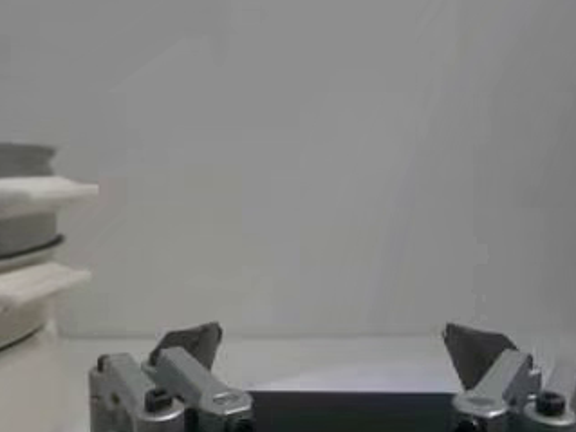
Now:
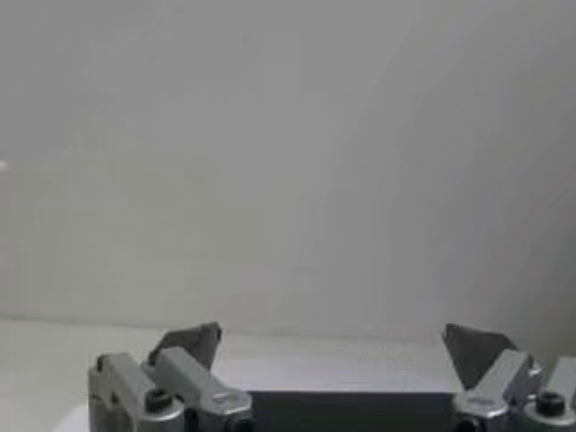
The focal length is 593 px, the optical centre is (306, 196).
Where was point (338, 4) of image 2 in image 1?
out of view
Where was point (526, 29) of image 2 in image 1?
out of view
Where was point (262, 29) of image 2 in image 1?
[331, 21]
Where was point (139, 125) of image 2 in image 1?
[217, 133]
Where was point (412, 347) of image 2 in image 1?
[521, 338]
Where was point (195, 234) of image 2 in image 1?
[283, 237]
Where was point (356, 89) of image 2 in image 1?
[435, 71]
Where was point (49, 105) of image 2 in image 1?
[127, 123]
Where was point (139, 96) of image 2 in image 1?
[214, 104]
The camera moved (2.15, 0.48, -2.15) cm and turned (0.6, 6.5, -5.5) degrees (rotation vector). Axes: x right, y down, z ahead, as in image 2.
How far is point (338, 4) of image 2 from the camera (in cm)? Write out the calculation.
Match in image 1: out of view, so can't triangulate
Estimated depth ≈ 69.7 cm
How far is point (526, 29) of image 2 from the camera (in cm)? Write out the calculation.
Match in image 1: out of view, so can't triangulate
Estimated depth ≈ 70.9 cm
